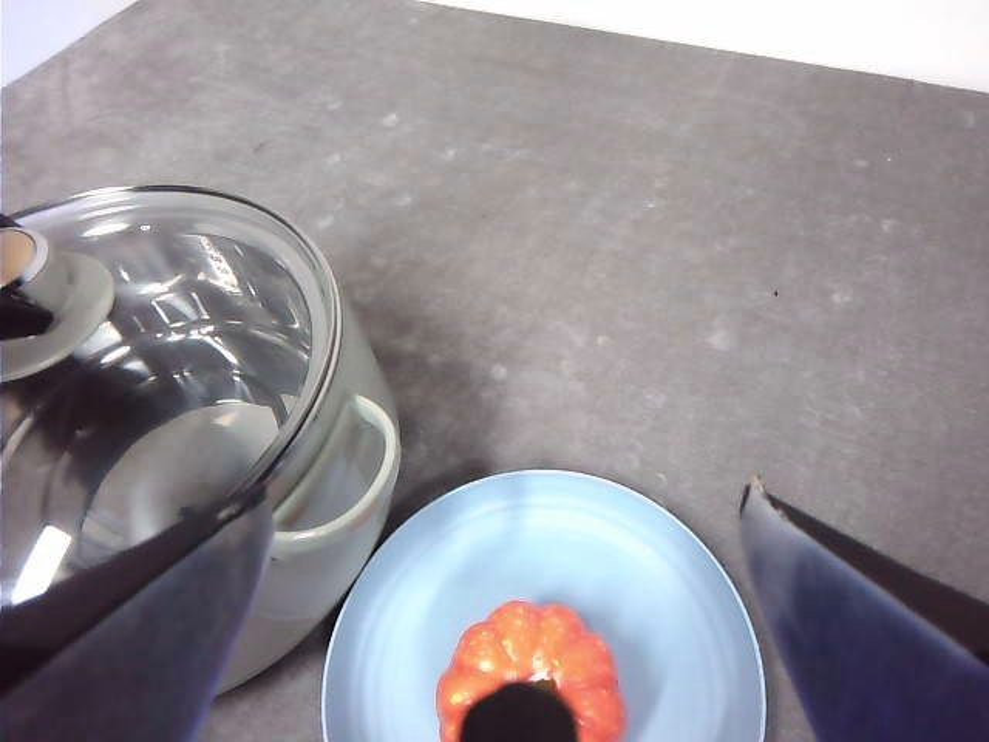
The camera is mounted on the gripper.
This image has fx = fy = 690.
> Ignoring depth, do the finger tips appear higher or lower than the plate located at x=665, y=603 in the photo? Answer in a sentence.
In the photo, the finger tips appear higher than the plate located at x=665, y=603.
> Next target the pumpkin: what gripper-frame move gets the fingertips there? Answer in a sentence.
The move is 0.8 centimeters to the right, 14.4 centimeters down and 11.1 centimeters forward.
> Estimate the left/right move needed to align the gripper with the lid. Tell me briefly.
From here, 19.6 centimeters to the left.
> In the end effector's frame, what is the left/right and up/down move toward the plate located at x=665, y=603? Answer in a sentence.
The in-plane displacement from the gripper axis to the plate located at x=665, y=603 amounts to 8.0 centimeters to the right and 16.4 centimeters down.
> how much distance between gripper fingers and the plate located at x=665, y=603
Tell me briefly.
roughly 24.8 centimeters
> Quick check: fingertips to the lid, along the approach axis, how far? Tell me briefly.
Roughly 27.4 centimeters ahead of the tips.
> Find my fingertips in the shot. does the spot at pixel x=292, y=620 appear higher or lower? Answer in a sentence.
The spot at pixel x=292, y=620 is lower in the shot.
